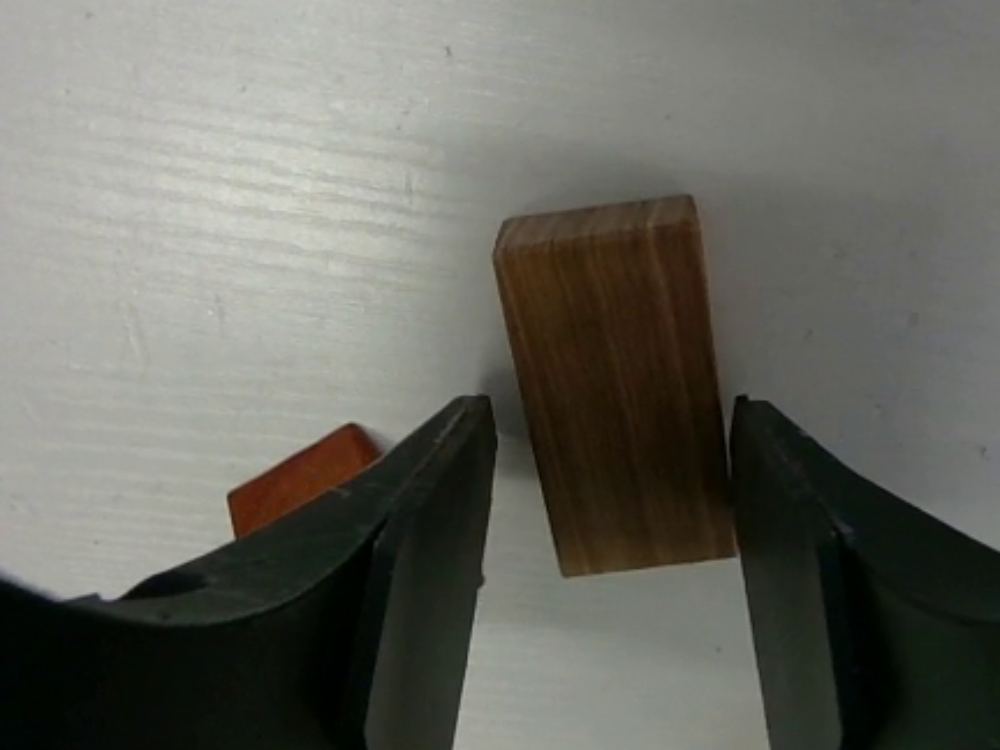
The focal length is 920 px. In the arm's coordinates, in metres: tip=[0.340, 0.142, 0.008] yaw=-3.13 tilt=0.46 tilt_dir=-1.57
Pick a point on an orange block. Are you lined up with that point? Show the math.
Orange block: at (304, 475)
Going straight down, the gripper lands at: (607, 417)
Offset right in the image ≈ -0.052 m
Offset up in the image ≈ -0.011 m
Image right, in the arm's axes = (cos(yaw), sin(yaw)) = (cos(-3.13), sin(-3.13)) = (-1.000, -0.012)
Image up, in the arm's axes = (-sin(yaw), cos(yaw)) = (0.012, -1.000)
Move = offset right · image right + offset up · image up = -0.052 · (-1.000, -0.012) + (-0.011) · (0.012, -1.000) = (0.052, 0.012) m
Target = tip + move = (0.340, 0.142) + (0.052, 0.012) = (0.392, 0.154) m
Distance to move = √(0.052² + 0.012²) = 0.053 m
Lined up (within 0.02 m)? 0.053 ≥ 0.02, so no
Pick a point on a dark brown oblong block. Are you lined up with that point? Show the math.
Dark brown oblong block: at (605, 329)
Going straight down, the gripper lands at: (607, 417)
Offset right in the image ≈ 0.000 m
Offset up in the image ≈ 0.021 m
Image right, in the arm's axes = (cos(yaw), sin(yaw)) = (cos(-3.13), sin(-3.13)) = (-1.000, -0.012)
Image up, in the arm's axes = (-sin(yaw), cos(yaw)) = (0.012, -1.000)
Move = offset right · image right + offset up · image up = 0.000 · (-1.000, -0.012) + 0.021 · (0.012, -1.000) = (0.000, -0.021) m
Target = tip + move = (0.340, 0.142) + (0.000, -0.021) = (0.340, 0.121) m
Distance to move = √(0.000² + (-0.021)²) = 0.021 m
Lined up (within 0.02 m)? 0.021 ≥ 0.02, so no
